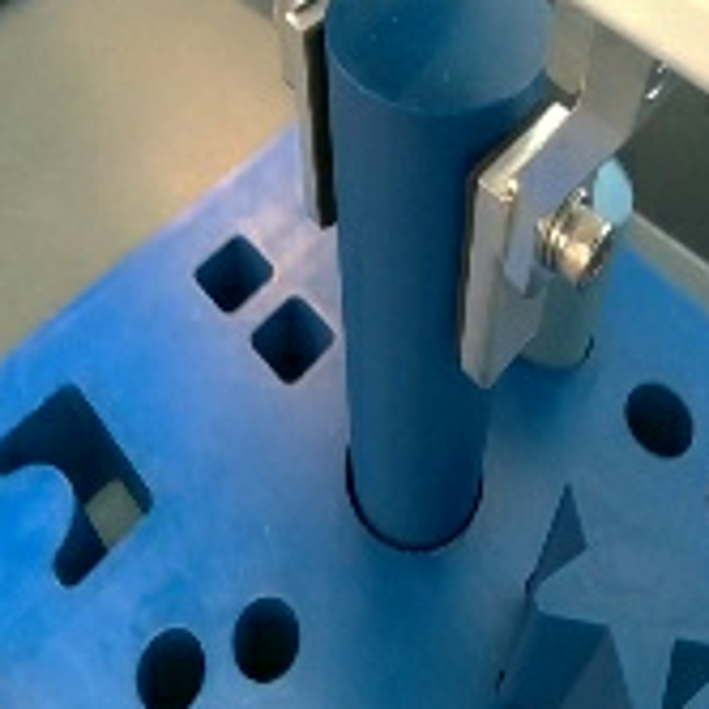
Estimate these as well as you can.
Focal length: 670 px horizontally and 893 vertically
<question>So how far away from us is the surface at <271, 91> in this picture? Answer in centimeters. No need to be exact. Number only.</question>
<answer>38</answer>
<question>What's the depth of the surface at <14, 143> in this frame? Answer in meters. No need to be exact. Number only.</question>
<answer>0.36</answer>
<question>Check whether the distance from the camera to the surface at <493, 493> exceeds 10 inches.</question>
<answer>No</answer>
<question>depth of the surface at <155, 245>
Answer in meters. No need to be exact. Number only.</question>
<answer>0.26</answer>
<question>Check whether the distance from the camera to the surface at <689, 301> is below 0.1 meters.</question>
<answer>No</answer>
